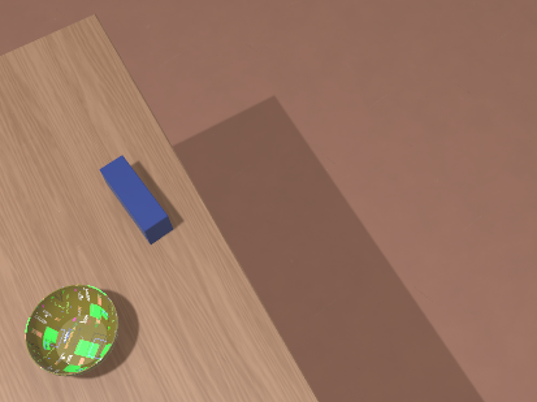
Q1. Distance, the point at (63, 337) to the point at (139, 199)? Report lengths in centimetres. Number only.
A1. 16.7

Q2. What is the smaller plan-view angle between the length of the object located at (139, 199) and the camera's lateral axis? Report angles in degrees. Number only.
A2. 54

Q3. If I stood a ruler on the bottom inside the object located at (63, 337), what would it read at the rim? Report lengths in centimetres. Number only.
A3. 3.8

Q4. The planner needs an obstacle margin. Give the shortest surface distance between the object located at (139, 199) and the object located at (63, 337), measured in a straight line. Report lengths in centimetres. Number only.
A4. 7.9

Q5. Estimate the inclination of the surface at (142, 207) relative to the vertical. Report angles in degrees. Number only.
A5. 90

